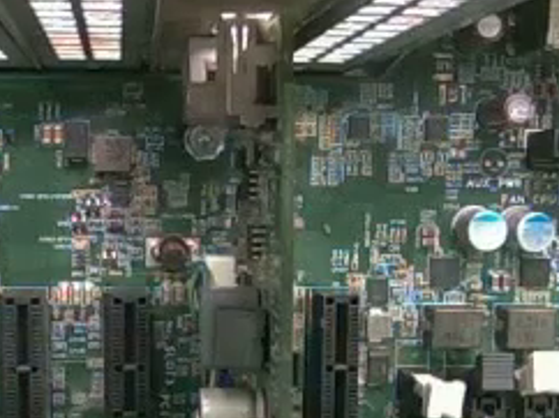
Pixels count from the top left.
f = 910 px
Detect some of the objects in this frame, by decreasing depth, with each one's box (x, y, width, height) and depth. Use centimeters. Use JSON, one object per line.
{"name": "silver capacitor", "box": [453, 206, 55, 50], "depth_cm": 17.8}
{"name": "black expansion slot", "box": [102, 289, 53, 129], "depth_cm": 17.7}

